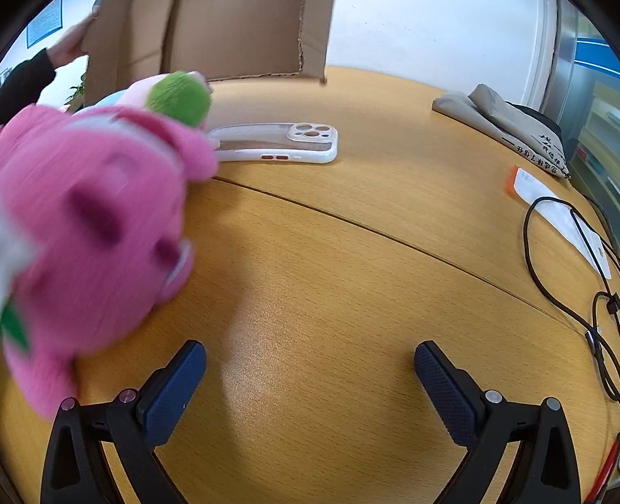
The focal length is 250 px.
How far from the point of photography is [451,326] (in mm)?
113

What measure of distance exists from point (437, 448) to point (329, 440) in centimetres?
5.3

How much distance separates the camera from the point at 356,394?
0.095 metres

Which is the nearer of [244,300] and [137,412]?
[137,412]

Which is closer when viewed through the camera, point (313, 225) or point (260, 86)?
point (313, 225)

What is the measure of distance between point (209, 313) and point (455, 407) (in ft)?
0.402

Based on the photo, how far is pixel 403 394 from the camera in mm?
94

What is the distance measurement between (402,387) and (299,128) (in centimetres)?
23.8

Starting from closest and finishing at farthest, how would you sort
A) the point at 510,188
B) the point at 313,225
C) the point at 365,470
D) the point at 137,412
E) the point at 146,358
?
the point at 137,412, the point at 365,470, the point at 146,358, the point at 313,225, the point at 510,188

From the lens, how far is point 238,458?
0.076 meters

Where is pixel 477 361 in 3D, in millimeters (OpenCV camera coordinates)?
(90, 57, 99)

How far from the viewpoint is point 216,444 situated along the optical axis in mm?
80

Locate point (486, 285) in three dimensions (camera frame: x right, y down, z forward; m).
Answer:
(0.114, 0.020, 0.128)

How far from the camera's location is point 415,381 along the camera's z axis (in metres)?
0.098

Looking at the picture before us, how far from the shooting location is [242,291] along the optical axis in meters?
0.130

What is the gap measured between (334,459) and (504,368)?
0.337ft

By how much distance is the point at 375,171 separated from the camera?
0.203 metres

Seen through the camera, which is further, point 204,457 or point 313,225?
point 313,225

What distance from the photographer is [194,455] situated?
7.5cm

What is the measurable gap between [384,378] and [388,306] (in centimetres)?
3.8

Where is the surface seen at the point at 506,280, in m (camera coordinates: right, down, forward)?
(0.136, 0.017, 0.130)

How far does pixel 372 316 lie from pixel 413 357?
0.030m

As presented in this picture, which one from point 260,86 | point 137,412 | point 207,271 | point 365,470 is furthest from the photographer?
point 260,86
